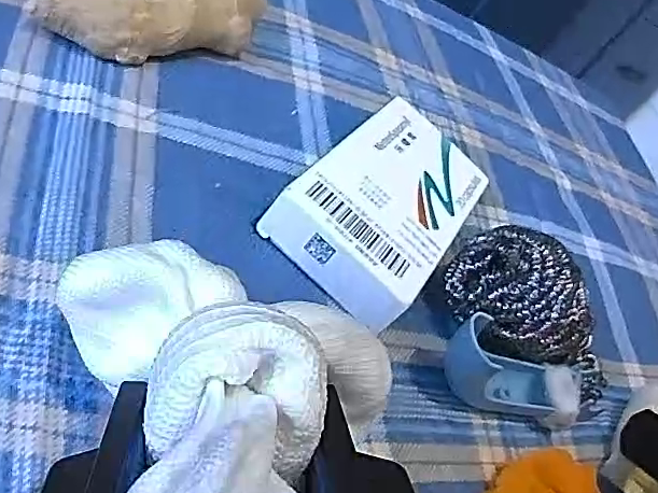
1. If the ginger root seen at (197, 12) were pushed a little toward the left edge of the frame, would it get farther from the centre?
yes
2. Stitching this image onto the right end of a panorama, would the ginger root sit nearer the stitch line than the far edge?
yes
